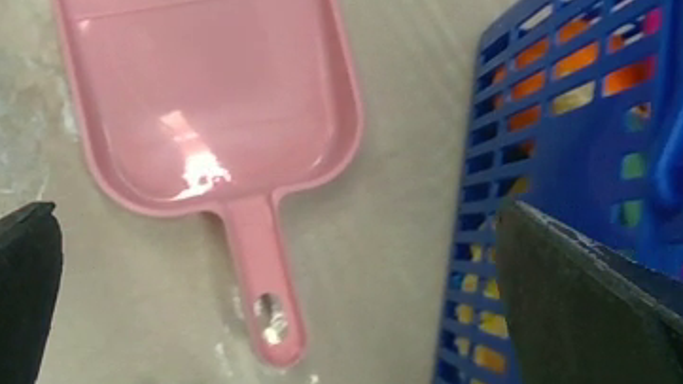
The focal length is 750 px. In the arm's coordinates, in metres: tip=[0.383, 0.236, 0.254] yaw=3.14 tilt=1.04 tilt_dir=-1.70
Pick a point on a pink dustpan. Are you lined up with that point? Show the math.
Pink dustpan: at (212, 80)
Spot straight below the gripper: (177, 232)
Gap right in the image ≈ 0.016 m
Gap up in the image ≈ 0.079 m
Image right, in the arm's axes = (cos(yaw), sin(yaw)) = (cos(3.14), sin(3.14)) = (-1.000, 0.002)
Image up, in the arm's axes = (-sin(yaw), cos(yaw)) = (-0.002, -1.000)
Move = gap right * image right + gap up * image up = 0.016 * (-1.000, 0.002) + 0.079 * (-0.002, -1.000) = (-0.016, -0.079) m
Goal = tip + move = (0.383, 0.236) + (-0.016, -0.079) = (0.367, 0.157) m
Distance to move = sqrt((-0.016)^2 + (-0.079)^2) = 0.081 m
Lined up (within 0.02 m)? 0.081 >= 0.02, so no
